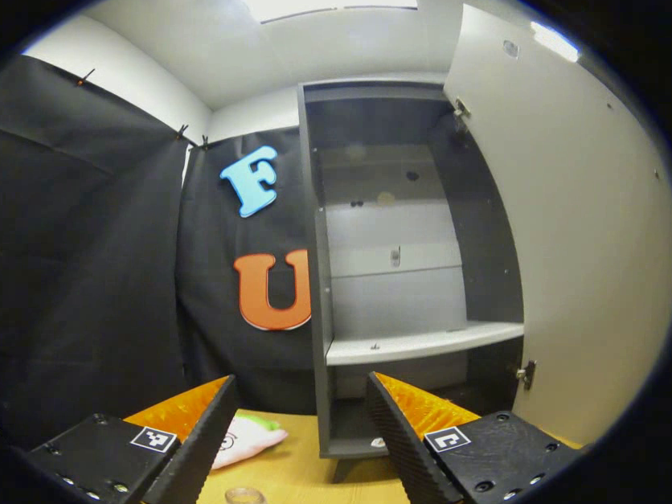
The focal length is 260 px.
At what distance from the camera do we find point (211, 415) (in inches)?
3.25

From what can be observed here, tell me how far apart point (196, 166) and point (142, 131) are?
356 millimetres

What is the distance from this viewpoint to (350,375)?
1.831 ft

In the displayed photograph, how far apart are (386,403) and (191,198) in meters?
1.149

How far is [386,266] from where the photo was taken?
64.5 cm

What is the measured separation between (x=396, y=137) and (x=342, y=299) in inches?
21.62

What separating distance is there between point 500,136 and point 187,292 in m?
1.065

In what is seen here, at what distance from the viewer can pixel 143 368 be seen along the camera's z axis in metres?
0.577

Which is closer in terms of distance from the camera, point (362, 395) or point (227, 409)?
point (227, 409)

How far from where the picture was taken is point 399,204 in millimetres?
690

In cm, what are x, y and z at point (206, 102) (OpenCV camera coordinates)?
(-92.7, -131.2, 145.1)

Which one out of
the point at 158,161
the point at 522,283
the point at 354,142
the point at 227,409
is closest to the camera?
the point at 227,409

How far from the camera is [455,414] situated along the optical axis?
8.4 cm

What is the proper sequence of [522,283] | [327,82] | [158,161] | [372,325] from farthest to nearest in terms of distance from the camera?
[158,161] > [372,325] > [327,82] > [522,283]

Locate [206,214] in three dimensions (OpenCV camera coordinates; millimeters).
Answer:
(-533, -186, 961)

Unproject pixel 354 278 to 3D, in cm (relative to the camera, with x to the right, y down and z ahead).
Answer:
(4.8, 7.5, 64.4)

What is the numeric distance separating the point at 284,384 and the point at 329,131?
891mm

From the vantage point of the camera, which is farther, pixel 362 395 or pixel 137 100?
pixel 137 100

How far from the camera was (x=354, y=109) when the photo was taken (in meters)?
0.525

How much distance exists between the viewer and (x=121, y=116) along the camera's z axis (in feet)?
2.038

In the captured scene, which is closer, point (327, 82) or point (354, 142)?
point (327, 82)

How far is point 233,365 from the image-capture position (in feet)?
2.511

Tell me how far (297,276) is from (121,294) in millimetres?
605
